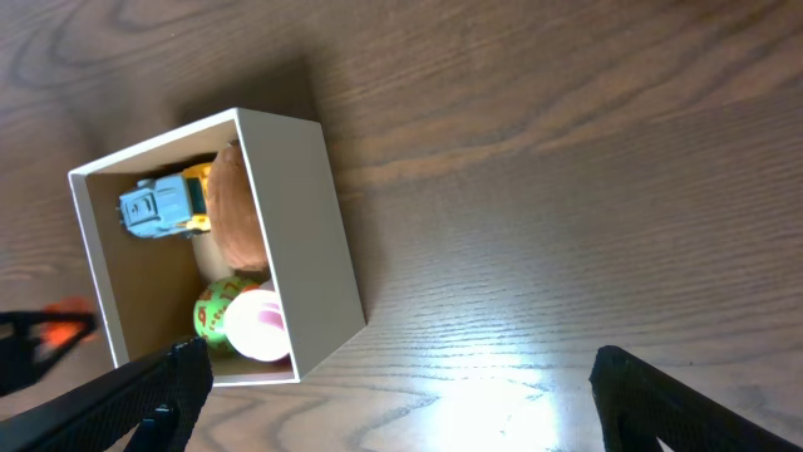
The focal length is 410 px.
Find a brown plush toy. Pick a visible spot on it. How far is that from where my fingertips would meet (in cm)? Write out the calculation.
Where the fingertips would meet: pixel (396, 373), depth ≈ 9.5 cm
Brown plush toy: pixel (232, 207), depth ≈ 29.2 cm
Ahead = object depth − fingertip depth = 29.2 − 9.5 = 19.7 cm
Right of the fingertips ≈ -11.8 cm
Down from the fingertips ≈ -4.7 cm
Total distance = √(ahead² + right² + down²) = √(19.7² + (-11.8)² + (-4.7)²) = 23.4 cm
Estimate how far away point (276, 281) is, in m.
0.267
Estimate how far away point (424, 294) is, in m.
0.343
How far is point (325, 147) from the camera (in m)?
0.360
